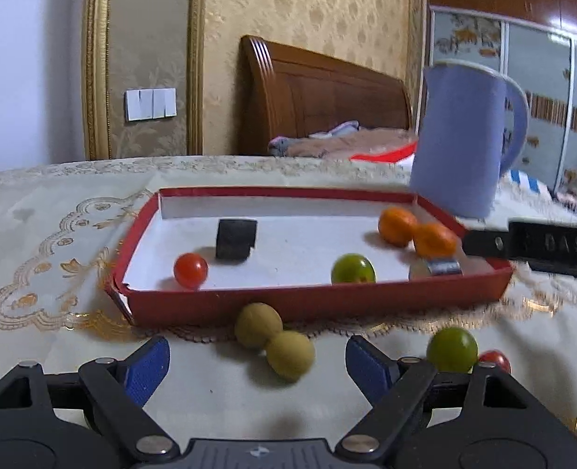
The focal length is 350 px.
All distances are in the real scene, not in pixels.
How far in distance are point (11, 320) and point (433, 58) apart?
3983mm

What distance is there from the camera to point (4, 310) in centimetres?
19.9

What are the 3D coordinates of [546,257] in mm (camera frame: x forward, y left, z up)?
(140, -129, -9)

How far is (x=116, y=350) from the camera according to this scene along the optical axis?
186 mm

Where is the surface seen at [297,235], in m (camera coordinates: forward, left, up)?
(0.357, -0.009, -0.001)

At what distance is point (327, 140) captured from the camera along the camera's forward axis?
53.61 inches

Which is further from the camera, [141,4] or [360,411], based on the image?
[141,4]

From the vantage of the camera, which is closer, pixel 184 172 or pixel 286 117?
pixel 184 172

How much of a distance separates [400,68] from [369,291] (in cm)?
280.6

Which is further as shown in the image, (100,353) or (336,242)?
(336,242)

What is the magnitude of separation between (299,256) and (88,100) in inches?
30.41

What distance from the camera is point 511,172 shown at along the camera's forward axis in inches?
78.53

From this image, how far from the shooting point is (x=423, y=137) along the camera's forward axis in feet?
1.671

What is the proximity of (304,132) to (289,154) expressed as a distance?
30.6 centimetres

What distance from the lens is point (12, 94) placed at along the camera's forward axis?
0.644 meters

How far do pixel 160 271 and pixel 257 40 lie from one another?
3.929ft

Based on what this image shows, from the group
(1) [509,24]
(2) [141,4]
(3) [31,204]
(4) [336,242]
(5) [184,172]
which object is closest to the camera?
(4) [336,242]

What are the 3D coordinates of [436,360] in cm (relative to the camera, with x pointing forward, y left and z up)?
(18.7, -8.9, -7.3)

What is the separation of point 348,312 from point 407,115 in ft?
8.701

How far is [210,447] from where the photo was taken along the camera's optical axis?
0.056 meters

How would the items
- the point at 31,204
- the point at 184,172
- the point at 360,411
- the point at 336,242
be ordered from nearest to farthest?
the point at 360,411 < the point at 336,242 < the point at 31,204 < the point at 184,172

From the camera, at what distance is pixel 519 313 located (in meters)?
0.261

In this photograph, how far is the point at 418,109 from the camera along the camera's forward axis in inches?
116.03
